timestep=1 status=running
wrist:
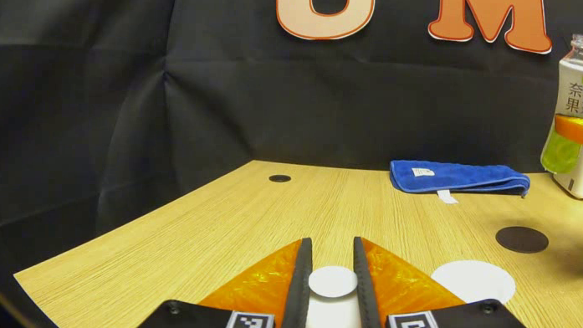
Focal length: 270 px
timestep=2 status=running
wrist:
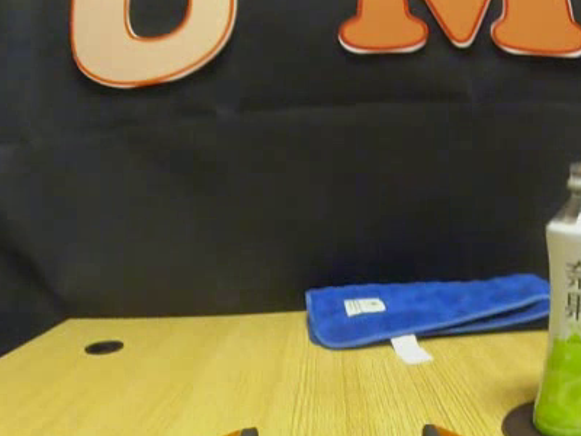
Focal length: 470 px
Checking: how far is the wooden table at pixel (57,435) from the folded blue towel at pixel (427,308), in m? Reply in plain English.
Roughly 0.458 m in a straight line.
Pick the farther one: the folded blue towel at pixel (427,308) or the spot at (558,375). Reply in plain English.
The folded blue towel at pixel (427,308) is farther.
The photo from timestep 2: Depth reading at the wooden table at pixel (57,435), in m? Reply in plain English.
The camera is 0.328 m from the wooden table at pixel (57,435).
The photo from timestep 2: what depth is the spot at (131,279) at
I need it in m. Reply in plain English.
I'd say 0.687 m.
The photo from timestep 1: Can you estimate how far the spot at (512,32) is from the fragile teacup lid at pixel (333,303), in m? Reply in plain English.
approx 0.755 m
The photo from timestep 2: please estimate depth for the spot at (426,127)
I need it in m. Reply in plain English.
It's 0.595 m away.
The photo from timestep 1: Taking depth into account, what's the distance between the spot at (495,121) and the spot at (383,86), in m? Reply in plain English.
roughly 0.321 m
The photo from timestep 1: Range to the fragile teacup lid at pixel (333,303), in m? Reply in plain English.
Somewhere near 0.098 m.
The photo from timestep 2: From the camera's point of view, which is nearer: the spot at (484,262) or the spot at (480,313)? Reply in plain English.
Looks like the spot at (480,313).
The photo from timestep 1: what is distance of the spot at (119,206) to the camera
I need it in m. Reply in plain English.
About 0.540 m.
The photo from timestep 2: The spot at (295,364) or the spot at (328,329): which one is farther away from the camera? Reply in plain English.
Farther: the spot at (328,329)
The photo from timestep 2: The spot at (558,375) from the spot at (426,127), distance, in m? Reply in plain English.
About 0.425 m apart.
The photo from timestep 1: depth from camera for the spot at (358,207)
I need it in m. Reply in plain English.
I'd estimate 0.507 m.
